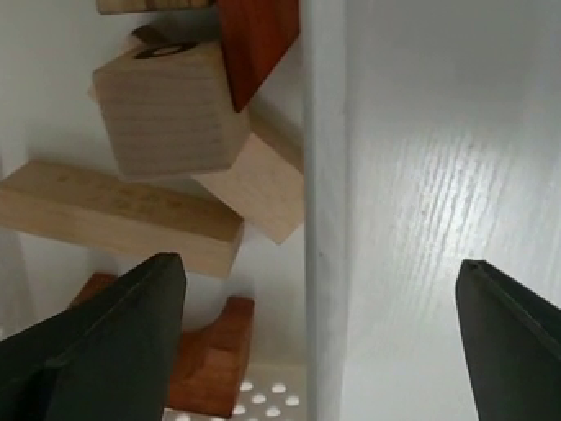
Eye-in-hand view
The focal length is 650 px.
1. Turning the camera which way, right or left, would succeed in moving the tan cube at (169, 107) toward the centre of the frame?
left
2. Turning the photo 90 degrees so its right edge becomes the bottom, would the flat tan brick at (115, 215) be above or below the gripper?
above
3. When a scanner sweeps this picture from top to bottom, does it reach the tan cube at (169, 107) later than the flat tan brick at (115, 215)?
no
4. In image coordinates where y increases downward, which object has the smaller y value: the flat tan brick at (115, 215) or the tan cube at (169, 107)?
the tan cube
